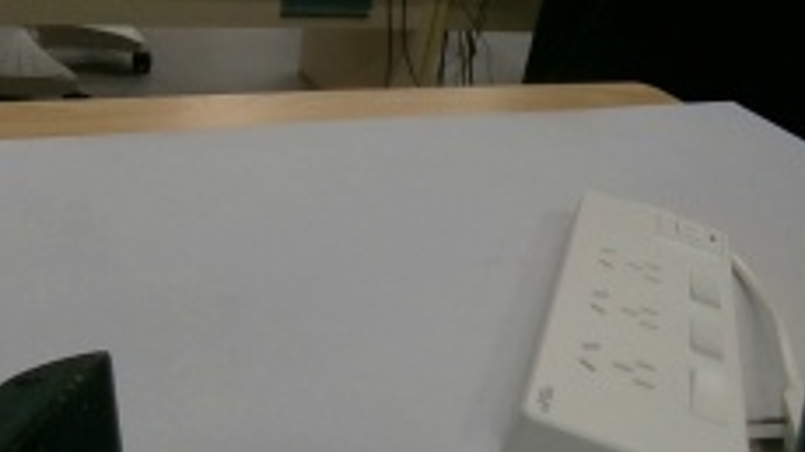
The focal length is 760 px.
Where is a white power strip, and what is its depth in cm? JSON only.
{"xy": [628, 429], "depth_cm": 28.0}
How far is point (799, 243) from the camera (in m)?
0.50
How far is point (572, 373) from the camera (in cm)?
30.0
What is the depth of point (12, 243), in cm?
34.2
